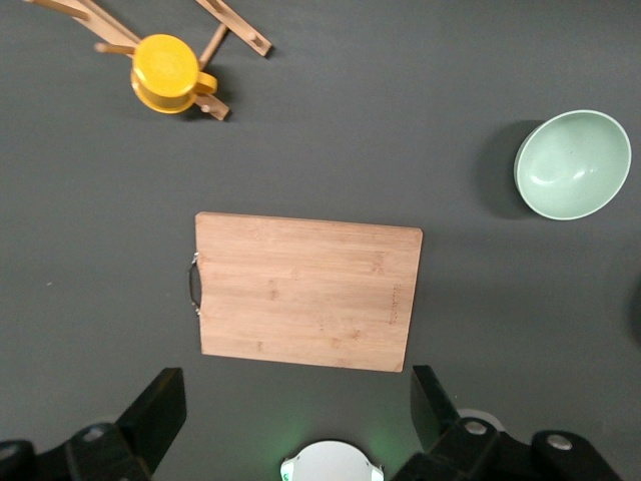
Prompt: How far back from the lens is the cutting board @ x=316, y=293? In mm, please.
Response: 594 millimeters from the camera.

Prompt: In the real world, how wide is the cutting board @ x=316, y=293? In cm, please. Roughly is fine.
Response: About 33 centimeters.

